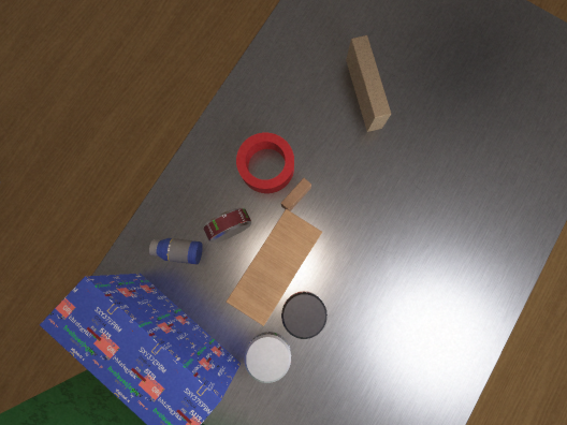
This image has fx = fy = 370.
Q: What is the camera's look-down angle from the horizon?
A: 82 degrees
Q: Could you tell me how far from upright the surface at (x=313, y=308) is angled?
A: 90 degrees
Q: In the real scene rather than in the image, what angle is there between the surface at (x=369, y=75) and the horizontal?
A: 1 degree
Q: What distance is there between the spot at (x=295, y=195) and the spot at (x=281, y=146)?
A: 0.099 meters
